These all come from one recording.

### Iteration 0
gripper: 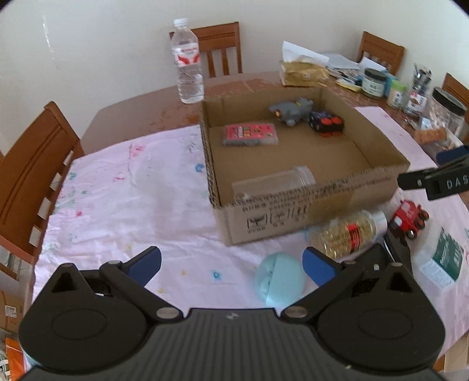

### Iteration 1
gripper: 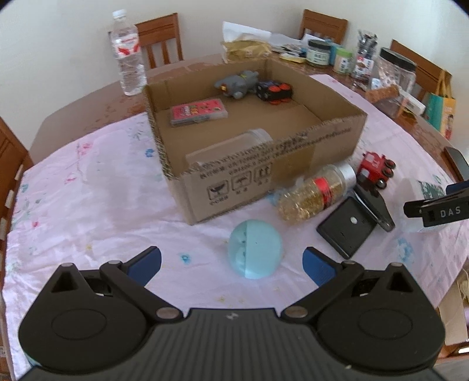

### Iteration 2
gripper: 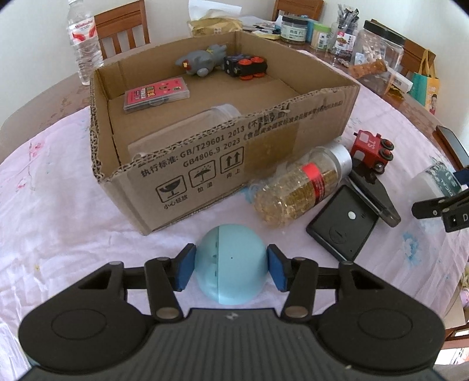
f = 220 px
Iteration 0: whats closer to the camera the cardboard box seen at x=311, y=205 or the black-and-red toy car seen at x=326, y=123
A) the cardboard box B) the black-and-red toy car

A

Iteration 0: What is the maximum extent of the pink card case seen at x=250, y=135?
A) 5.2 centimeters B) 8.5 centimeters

B

